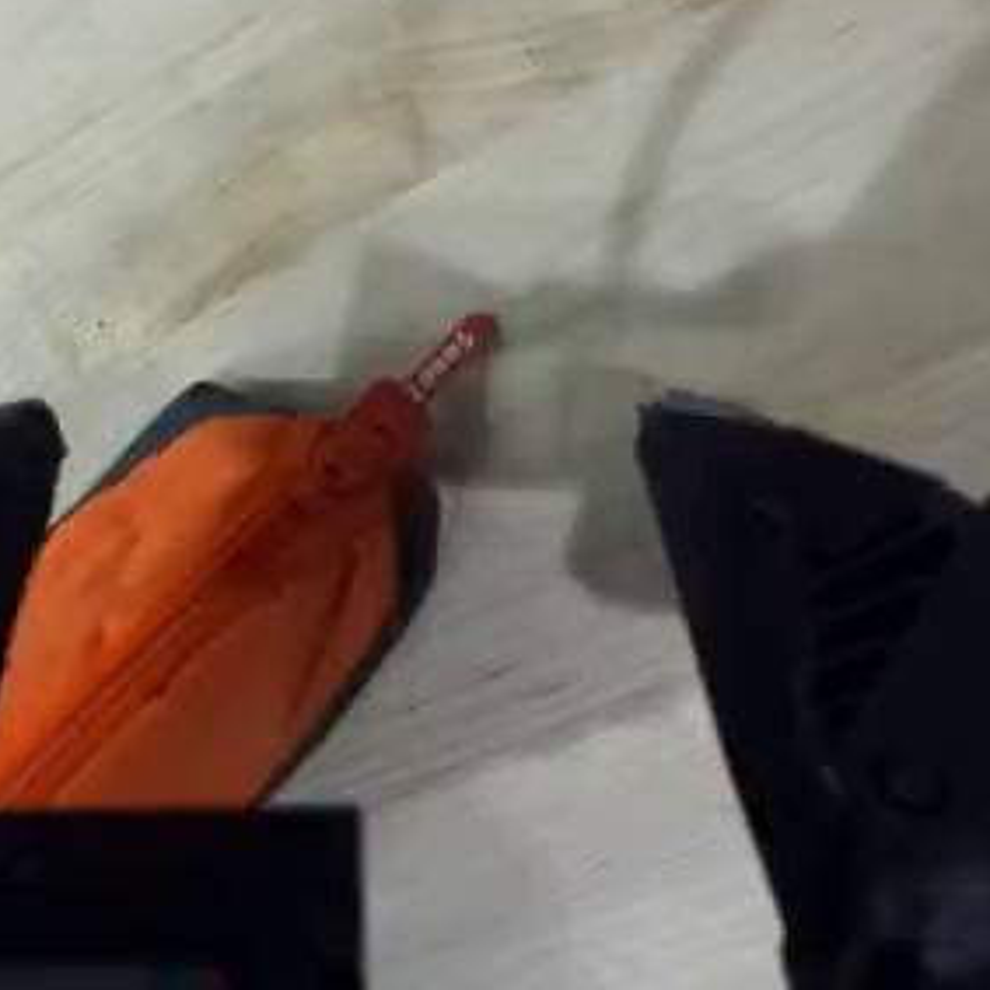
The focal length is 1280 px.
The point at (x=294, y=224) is 0.0 cm above the table.
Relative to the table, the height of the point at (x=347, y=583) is 3.8 cm.
